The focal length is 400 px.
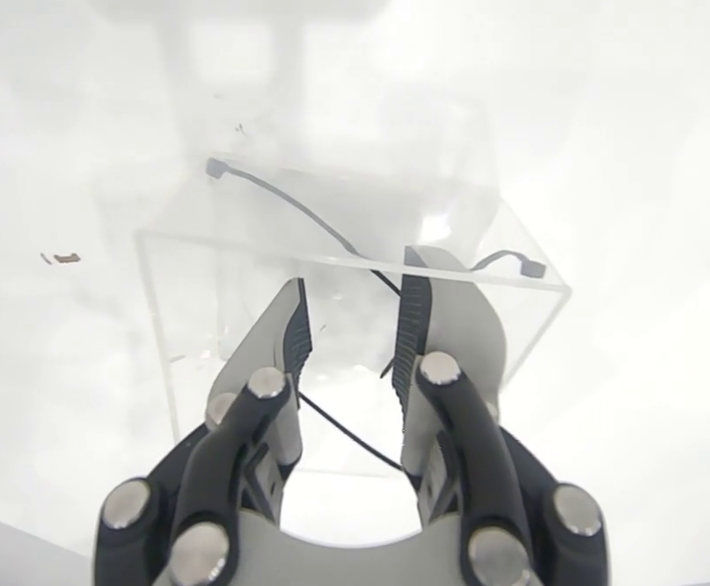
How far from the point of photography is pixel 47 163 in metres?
0.108

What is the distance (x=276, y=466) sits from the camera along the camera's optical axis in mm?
84

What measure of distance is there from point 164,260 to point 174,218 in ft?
0.058

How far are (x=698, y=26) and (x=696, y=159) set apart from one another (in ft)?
0.121

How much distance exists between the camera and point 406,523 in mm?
281

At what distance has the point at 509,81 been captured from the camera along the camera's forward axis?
9.7 centimetres

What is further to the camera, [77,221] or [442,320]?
[77,221]

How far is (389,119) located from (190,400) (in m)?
0.152

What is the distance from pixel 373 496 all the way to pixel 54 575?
317.5 cm

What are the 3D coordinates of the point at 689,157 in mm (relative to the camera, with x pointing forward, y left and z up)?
(112, -95, 39)

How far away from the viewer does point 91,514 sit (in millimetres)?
260

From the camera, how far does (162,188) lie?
0.114m

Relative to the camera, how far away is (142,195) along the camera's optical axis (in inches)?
4.54

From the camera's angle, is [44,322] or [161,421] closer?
[44,322]

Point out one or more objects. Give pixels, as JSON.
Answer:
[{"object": "thin black zip tie", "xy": [292, 202]}]

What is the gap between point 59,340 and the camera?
155 millimetres

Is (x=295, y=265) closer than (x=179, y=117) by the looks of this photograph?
No

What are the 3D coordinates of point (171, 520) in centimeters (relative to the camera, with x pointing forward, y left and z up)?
(7.1, 3.3, -4.0)
